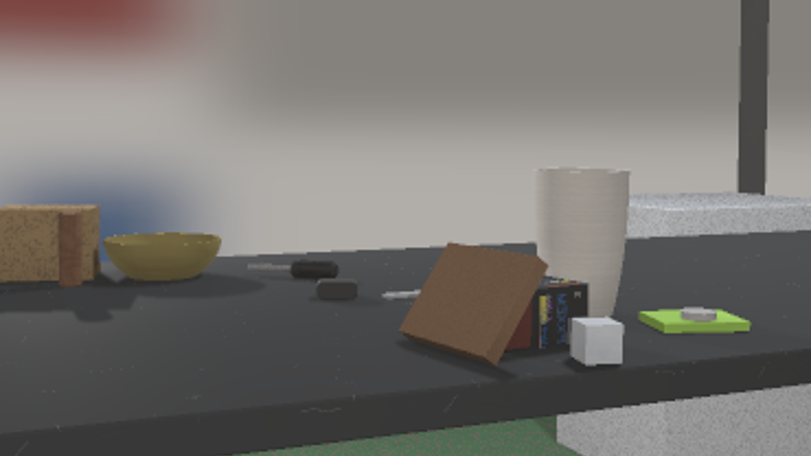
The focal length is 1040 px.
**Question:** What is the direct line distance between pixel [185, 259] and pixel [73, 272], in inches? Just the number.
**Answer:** 4.9

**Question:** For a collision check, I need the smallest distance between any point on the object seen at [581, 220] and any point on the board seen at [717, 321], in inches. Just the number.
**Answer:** 1.0

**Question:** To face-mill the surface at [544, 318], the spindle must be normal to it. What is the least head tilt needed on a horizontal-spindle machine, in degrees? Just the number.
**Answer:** 0

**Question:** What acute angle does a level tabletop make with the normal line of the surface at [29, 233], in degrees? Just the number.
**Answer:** 0

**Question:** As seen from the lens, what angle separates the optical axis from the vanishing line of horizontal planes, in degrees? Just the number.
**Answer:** 5

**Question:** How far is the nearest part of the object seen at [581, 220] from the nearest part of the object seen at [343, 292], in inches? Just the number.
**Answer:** 7.8

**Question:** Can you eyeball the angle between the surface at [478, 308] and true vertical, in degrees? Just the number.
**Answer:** 35

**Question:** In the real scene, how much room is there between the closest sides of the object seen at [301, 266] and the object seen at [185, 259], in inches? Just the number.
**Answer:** 1.5

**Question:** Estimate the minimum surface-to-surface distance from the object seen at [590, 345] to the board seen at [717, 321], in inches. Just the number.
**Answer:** 4.5

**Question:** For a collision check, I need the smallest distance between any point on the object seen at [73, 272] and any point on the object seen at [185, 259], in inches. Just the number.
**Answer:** 1.4

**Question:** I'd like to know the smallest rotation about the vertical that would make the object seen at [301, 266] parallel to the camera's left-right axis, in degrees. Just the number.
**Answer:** 16

